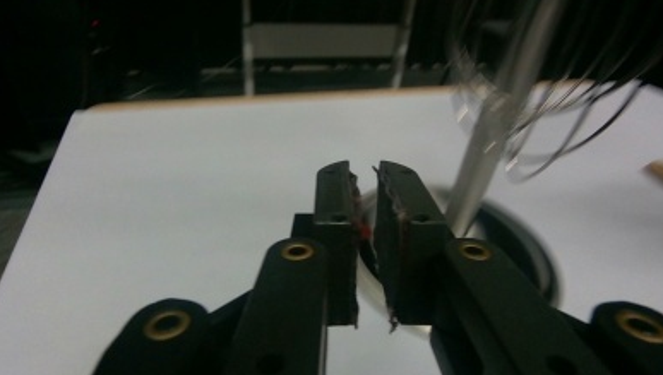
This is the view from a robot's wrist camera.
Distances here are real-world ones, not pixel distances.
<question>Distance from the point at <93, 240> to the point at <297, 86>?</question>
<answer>approx. 175.1 cm</answer>
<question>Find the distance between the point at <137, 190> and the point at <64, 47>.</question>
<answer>approx. 122.0 cm</answer>
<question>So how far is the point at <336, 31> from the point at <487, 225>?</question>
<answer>approx. 151.7 cm</answer>
